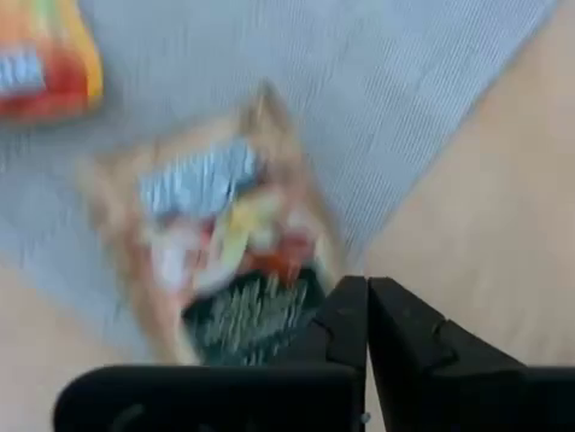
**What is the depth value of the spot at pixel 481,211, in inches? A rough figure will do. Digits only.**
5

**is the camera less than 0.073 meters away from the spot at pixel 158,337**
no

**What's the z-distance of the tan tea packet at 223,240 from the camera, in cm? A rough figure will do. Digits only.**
13

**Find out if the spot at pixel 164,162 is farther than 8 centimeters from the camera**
yes

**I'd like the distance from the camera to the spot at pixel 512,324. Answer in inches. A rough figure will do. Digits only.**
5

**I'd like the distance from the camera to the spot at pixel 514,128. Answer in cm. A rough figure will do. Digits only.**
13

